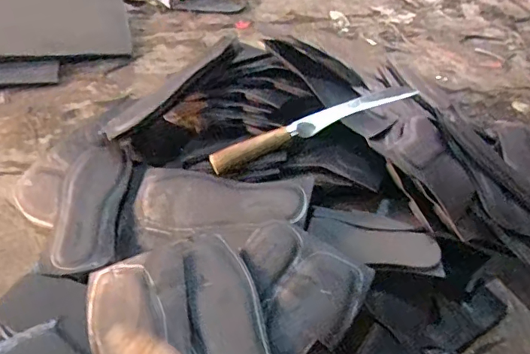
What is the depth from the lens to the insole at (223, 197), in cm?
74.4
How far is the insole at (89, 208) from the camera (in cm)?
76.4
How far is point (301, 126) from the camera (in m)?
0.782
